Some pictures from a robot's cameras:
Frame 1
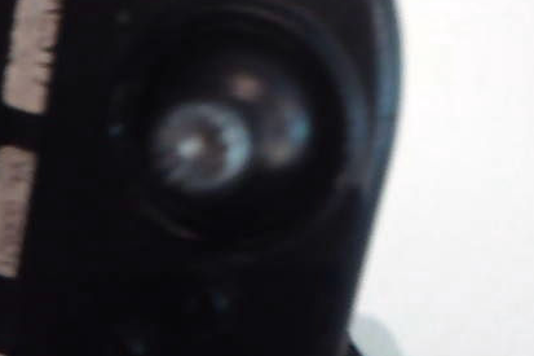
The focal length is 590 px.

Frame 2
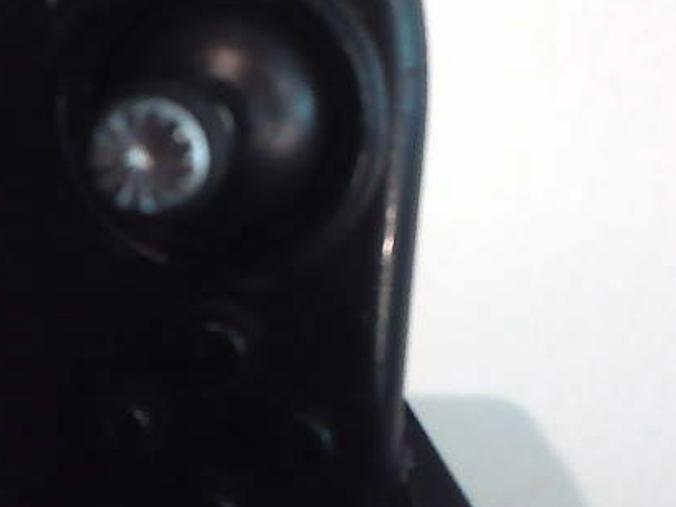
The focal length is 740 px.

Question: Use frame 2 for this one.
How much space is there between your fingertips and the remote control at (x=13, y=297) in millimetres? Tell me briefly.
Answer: 35 mm.

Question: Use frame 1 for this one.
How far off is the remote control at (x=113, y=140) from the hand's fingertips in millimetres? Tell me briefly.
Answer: That's about 42 mm.

